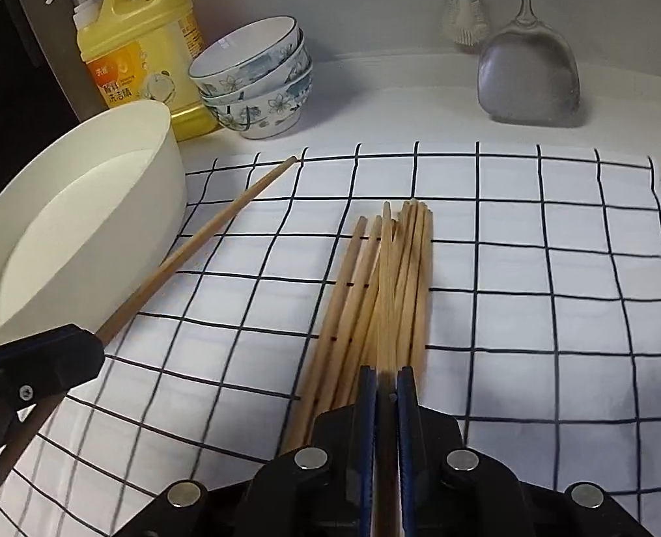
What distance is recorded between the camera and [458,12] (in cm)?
31.7

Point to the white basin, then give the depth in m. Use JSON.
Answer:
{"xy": [140, 132], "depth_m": 0.383}

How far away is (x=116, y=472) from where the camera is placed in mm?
200

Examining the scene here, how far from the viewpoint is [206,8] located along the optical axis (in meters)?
0.373

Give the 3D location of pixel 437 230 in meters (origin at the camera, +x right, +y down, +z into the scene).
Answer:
(0.071, -0.026, 0.263)

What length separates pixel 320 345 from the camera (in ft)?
0.741

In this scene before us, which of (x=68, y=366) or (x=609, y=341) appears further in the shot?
(x=609, y=341)

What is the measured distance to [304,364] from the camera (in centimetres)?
22.3

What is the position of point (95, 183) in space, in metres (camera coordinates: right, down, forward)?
(-0.264, -0.095, 0.385)

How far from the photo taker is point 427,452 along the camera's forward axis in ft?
0.264

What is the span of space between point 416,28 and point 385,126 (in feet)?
0.391

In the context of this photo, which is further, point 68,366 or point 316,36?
point 316,36

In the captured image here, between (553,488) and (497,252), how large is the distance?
148 mm

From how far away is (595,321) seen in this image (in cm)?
19.2

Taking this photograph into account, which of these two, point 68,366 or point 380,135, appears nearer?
point 68,366

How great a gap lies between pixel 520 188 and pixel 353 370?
174mm

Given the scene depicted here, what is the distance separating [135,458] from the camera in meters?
0.205

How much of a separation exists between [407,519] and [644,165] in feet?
0.989
